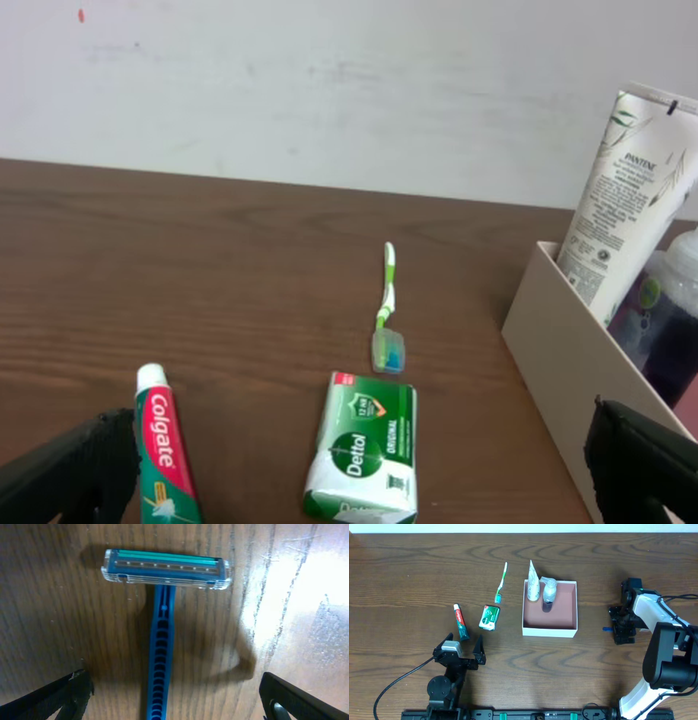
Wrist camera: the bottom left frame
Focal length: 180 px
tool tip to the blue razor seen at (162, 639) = 1.2 in
